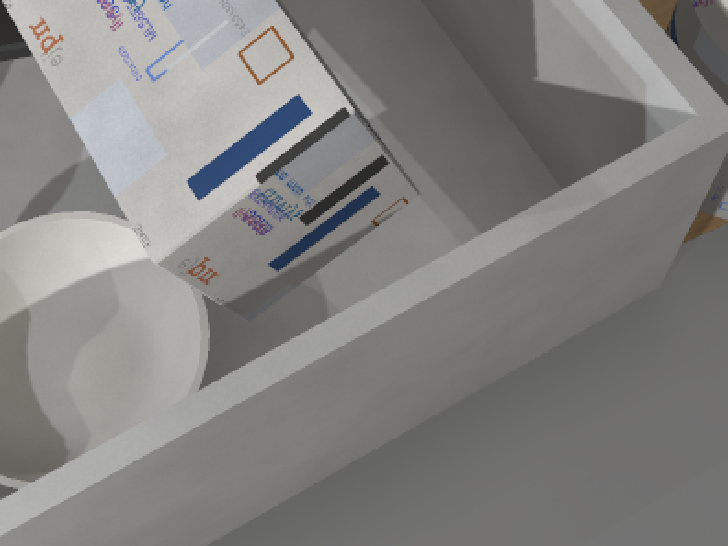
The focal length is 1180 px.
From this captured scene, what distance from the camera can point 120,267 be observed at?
45.5cm

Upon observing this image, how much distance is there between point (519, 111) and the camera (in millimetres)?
476

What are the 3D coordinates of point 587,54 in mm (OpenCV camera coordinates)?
(74, -72, 398)

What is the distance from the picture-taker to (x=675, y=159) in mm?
347

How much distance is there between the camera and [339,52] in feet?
1.660

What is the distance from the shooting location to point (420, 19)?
511 mm

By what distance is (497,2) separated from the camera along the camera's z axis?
0.443 metres

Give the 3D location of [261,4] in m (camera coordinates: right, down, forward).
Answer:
(-0.030, -0.078, 0.346)

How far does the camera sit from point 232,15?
349 millimetres

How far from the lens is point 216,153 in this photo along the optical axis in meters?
0.336

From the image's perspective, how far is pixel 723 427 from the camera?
17.23 inches

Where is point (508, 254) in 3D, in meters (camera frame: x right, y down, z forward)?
(0.041, -0.005, 0.337)
